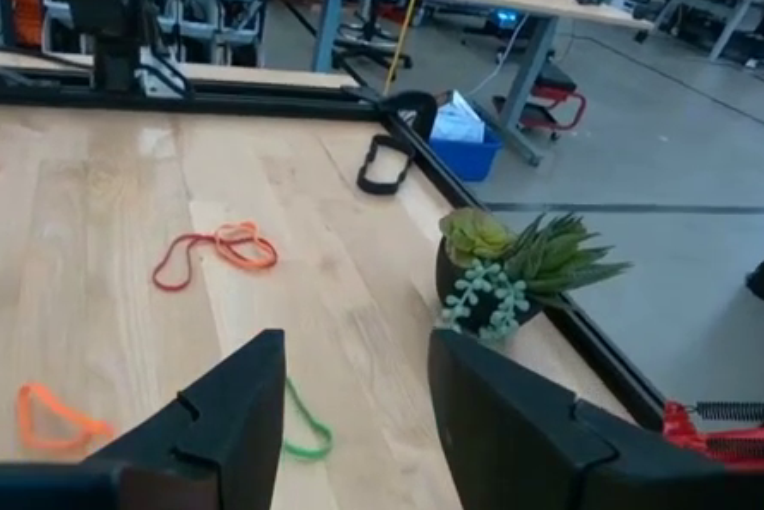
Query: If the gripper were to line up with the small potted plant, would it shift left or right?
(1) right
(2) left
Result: 1
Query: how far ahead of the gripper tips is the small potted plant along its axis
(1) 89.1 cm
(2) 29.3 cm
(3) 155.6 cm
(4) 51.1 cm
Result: 2
